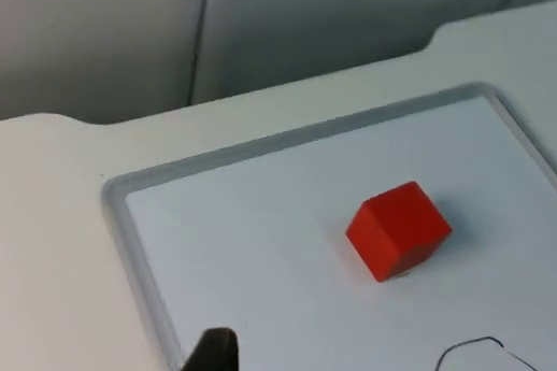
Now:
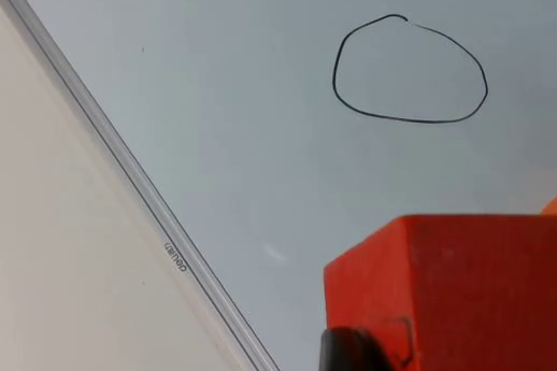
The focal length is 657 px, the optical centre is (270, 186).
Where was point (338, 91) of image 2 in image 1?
out of view
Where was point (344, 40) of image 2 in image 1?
[443, 355]
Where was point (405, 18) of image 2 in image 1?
[501, 344]
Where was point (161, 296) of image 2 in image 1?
out of view
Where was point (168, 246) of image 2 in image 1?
out of view
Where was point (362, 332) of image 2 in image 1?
on the gripper
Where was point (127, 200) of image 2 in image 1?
out of view
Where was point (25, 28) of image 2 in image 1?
[136, 273]
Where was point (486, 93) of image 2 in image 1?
out of view
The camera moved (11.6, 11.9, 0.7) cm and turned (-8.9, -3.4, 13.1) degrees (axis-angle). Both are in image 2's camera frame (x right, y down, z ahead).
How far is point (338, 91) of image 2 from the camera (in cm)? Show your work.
In image 1: out of view, so can't triangulate
Estimated depth ~ 45.9 cm
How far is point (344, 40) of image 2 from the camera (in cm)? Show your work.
In image 1: (443, 355)
Lens distortion: small
With the camera's turn undone = (443, 355) rotated by (8.9, 3.4, -13.1) degrees = (503, 205)
Disparity in y = 205 - 40 = 165 px
Pixels from centre = 205 - 186 = 19 px
Depth = (focal length * move down - pixels from centre * move ahead) / disparity = (657 * 11.9 - 19 * 0.7) / 165 = (7818.3 - 13.3) / 165 = 7805 / 165 = 47.3 cm
